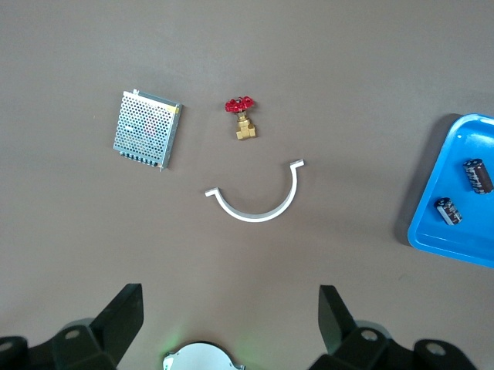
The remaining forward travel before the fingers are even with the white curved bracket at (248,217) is 17.0 inches.
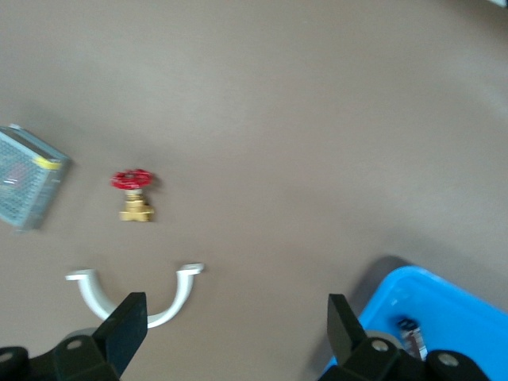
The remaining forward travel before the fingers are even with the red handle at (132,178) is 10.1 inches.
